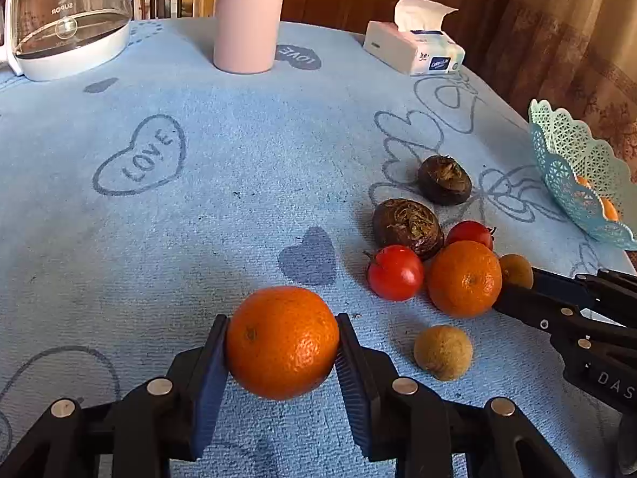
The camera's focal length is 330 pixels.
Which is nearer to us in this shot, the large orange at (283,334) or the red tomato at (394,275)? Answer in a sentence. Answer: Looking at the large orange at (283,334) and the red tomato at (394,275), the camera sits closer to the large orange.
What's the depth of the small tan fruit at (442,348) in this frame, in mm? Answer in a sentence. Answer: In camera coordinates, the small tan fruit at (442,348) has a depth of 125 millimetres.
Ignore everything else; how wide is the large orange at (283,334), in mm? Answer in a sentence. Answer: Side to side, the width of the large orange at (283,334) is about 35 millimetres.
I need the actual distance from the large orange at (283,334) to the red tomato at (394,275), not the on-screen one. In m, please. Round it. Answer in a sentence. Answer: The straight-line distance between the large orange at (283,334) and the red tomato at (394,275) is 0.08 metres.
